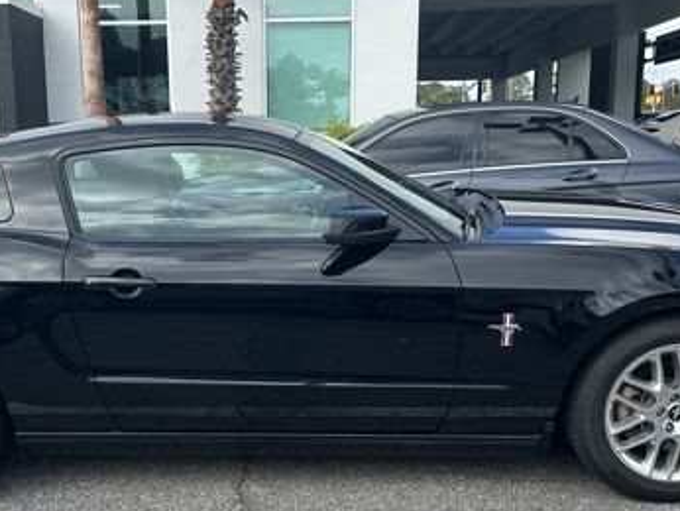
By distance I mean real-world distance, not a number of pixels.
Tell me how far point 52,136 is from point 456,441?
201 centimetres

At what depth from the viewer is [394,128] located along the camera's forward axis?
7.35 m

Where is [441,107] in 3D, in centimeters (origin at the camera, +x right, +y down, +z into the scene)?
(76, -112, 751)

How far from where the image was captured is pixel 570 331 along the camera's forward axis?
11.9 feet

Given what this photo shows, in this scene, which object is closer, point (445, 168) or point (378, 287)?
point (378, 287)

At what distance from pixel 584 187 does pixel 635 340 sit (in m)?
3.53

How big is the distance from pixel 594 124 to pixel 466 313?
4.04 m

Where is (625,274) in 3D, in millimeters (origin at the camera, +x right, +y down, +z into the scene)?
(1045, 73, 3634)

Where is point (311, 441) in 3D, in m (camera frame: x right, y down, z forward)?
(-0.11, 0.72, 3.70)

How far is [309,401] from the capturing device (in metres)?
3.63

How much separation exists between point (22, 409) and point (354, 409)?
4.23 feet

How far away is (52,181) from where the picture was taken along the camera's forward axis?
372 centimetres

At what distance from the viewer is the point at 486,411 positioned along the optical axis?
368cm

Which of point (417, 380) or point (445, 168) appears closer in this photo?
point (417, 380)

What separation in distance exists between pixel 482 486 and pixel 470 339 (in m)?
0.68

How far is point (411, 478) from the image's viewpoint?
3945 mm

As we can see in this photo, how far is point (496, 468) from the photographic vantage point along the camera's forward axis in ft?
13.4

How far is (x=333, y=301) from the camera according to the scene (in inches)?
141

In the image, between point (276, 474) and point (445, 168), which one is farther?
point (445, 168)

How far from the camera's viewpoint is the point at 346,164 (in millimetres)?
3883

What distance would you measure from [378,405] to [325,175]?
910 mm
